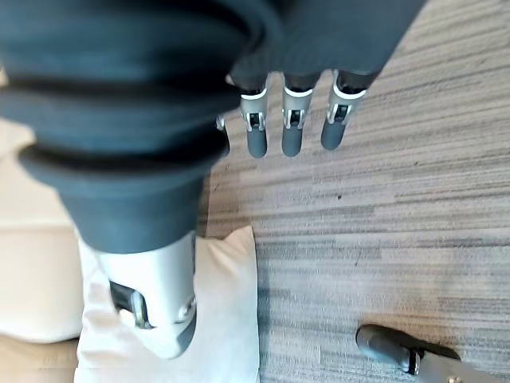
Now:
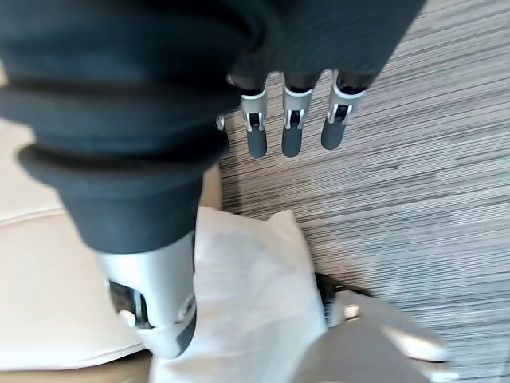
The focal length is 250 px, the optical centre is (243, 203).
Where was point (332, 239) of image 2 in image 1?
[274, 258]
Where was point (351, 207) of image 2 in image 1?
[295, 229]
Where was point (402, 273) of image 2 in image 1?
[326, 299]
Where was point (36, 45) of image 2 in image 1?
on the gripper
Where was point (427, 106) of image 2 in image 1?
[380, 137]
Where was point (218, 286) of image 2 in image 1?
hidden
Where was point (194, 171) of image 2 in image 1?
on the gripper
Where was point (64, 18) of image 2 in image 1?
on the gripper
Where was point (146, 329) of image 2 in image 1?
on the gripper
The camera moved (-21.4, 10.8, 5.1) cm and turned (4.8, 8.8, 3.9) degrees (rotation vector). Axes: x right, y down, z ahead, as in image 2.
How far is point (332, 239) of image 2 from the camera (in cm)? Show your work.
In image 1: (274, 258)
Lens distortion: small
Corrected for the turn = (274, 258) rotated by (-4.8, -8.8, -3.9) degrees = (240, 279)
Shift in x = 240 - 332 = -92 px
Pixels from centre = 240 - 243 = -3 px
Depth = (focal length * move right - pixels from centre * move ahead) / shift = (250 * (-21.4) - (-3) * 5.1) / (-92) = (-5350 - (-15.3)) / (-92) = -5334.7 / (-92) = 58.0 cm
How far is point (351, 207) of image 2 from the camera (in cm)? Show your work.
In image 1: (295, 229)
Lens distortion: small
Corrected for the turn = (295, 229) rotated by (-4.8, -8.8, -3.9) degrees = (259, 247)
Shift in x = 259 - 351 = -92 px
Pixels from centre = 259 - 243 = 16 px
Depth = (focal length * move right - pixels from centre * move ahead) / shift = (250 * (-21.4) - 16 * 5.1) / (-92) = (-5350 - 81.6) / (-92) = -5431.6 / (-92) = 59.0 cm
